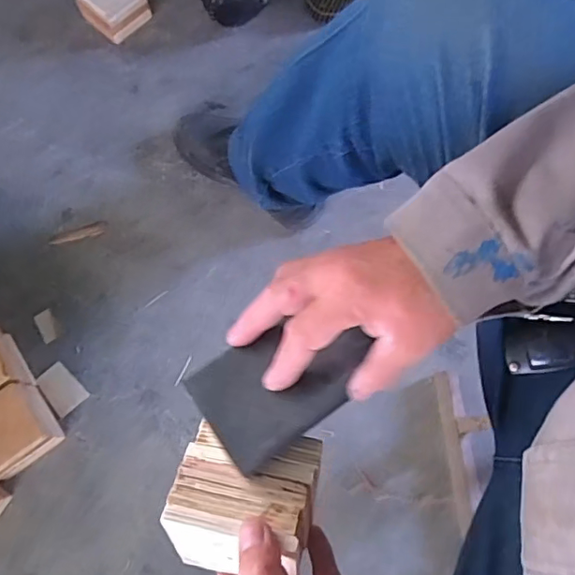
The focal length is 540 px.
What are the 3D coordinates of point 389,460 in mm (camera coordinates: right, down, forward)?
(142, 242, 755)

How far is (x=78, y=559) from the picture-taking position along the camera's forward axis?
739 mm

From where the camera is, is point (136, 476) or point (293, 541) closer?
point (293, 541)

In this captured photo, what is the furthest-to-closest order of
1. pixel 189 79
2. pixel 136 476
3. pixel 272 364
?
pixel 189 79 > pixel 136 476 > pixel 272 364

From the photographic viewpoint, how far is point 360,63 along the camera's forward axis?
1.521ft

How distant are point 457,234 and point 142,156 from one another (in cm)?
69.5

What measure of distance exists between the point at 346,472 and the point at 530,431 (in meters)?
0.41

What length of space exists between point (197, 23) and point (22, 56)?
12.36 inches

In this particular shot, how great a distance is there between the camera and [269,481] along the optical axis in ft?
1.20

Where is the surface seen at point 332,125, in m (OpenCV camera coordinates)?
(0.047, -0.168, 0.552)

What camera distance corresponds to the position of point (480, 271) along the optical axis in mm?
316

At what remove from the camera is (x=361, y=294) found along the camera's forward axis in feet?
1.04

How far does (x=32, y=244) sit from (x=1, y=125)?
0.740 ft

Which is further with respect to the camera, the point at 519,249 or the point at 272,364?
the point at 272,364

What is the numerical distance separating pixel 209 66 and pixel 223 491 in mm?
793

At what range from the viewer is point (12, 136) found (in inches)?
35.51

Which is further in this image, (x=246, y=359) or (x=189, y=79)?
(x=189, y=79)

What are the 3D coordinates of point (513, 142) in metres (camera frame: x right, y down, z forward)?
(0.141, -0.090, 0.331)

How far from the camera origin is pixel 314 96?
0.57m

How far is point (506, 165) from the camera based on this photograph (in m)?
0.33

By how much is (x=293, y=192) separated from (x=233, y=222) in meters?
0.15

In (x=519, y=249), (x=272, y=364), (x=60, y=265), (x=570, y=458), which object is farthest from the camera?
(x=60, y=265)

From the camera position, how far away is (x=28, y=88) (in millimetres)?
923
